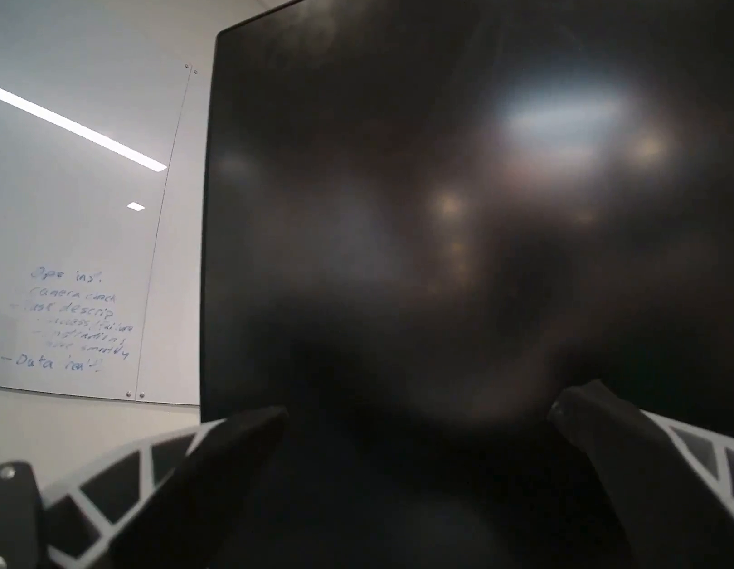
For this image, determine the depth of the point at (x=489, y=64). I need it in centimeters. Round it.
13 cm

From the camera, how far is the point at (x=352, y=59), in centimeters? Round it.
15 cm

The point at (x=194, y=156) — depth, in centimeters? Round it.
163 cm

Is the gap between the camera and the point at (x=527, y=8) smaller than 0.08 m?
no

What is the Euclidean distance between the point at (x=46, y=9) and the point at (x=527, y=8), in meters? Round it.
1.69 m

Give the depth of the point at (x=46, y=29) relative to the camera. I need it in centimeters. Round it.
122 cm

